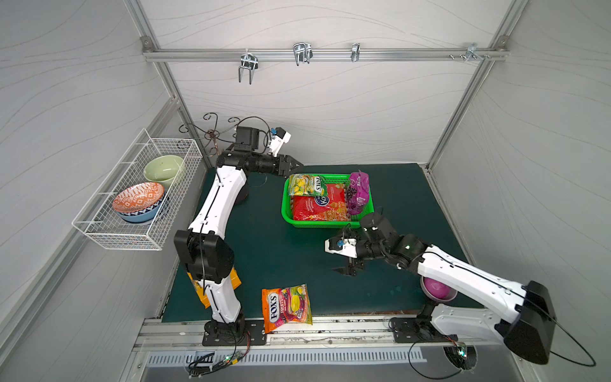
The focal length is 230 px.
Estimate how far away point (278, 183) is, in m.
1.041
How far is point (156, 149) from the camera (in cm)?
79.8
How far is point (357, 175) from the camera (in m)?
0.987
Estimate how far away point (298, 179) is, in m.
1.026
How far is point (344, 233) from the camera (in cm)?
70.0
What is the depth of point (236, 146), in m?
0.647
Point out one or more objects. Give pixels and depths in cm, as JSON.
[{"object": "orange Fox's candy bag", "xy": [281, 306], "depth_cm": 78.2}, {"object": "blue bowl", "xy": [146, 213], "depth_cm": 58.2}, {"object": "orange patterned bowl", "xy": [134, 197], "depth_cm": 64.2}]
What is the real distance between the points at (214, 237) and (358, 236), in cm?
41.1
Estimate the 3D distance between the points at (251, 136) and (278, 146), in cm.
9.3
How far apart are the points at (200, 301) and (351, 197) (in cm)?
67.5
